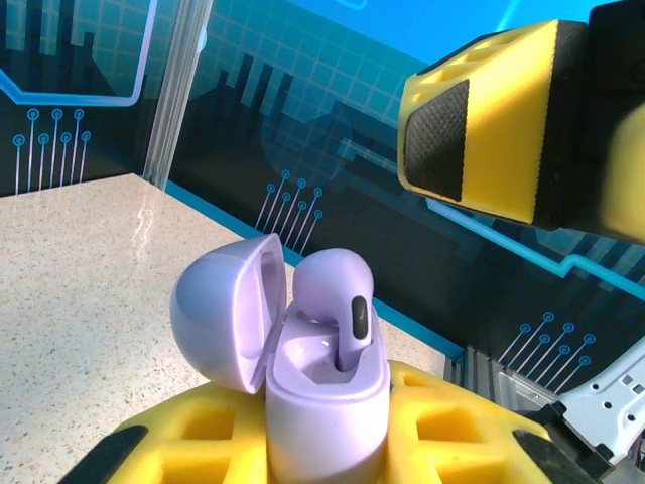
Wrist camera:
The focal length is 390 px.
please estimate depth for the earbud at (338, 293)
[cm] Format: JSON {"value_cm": 7.4}
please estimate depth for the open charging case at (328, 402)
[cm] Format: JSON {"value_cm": 5.5}
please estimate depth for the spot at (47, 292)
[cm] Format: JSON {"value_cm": 46.0}
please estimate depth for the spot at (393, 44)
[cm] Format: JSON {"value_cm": 63.0}
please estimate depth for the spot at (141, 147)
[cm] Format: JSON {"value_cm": 79.0}
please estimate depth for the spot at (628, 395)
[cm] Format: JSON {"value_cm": 35.6}
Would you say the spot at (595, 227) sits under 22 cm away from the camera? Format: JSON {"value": true}
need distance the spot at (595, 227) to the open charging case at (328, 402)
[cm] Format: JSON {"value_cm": 11.7}
